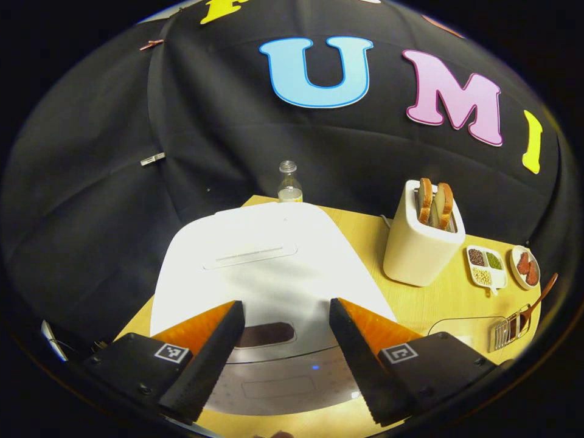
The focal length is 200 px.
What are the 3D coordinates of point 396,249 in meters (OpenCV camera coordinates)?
(0.202, 0.064, 0.333)

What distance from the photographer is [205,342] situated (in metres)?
0.08

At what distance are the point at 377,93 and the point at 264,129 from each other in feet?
1.18

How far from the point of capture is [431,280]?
30.9 centimetres

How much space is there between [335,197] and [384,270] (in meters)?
0.31

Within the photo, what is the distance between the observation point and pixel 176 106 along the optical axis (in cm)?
51.7

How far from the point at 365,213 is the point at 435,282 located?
0.33m

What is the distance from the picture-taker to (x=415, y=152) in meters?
0.43

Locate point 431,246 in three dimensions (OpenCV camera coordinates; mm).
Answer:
(231, 49, 260)

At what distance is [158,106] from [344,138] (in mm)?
705

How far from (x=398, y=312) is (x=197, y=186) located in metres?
0.81

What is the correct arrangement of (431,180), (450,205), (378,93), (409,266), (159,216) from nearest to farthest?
(450,205)
(409,266)
(378,93)
(431,180)
(159,216)

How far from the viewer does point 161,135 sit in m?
0.58

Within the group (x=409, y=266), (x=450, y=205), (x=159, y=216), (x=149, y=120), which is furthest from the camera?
(x=159, y=216)

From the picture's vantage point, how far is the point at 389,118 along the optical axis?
406mm

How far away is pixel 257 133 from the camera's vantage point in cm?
55.3

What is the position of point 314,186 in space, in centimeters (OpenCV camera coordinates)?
(7.3, -11.7, 60.7)

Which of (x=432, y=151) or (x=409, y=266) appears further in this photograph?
(x=432, y=151)

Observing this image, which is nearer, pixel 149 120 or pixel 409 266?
pixel 409 266

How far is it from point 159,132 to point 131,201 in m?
0.33

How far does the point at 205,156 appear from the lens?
25.24 inches

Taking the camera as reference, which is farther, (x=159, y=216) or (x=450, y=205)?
(x=159, y=216)

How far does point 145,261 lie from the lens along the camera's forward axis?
0.66 metres
